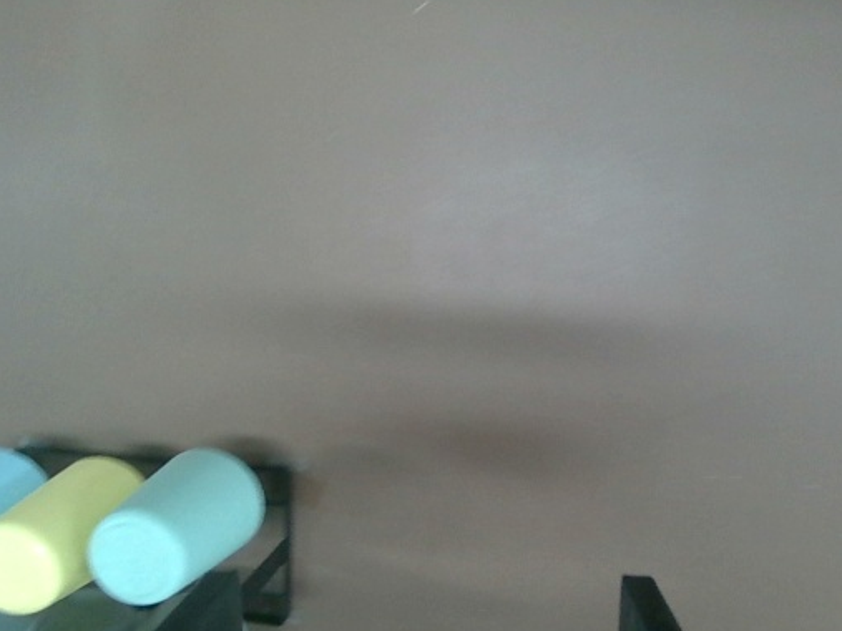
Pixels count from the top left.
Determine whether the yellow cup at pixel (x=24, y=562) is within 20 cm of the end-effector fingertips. No.
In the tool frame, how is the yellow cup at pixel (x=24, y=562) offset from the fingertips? Left by 24.2 cm, down by 7.7 cm, forward by 18.6 cm.
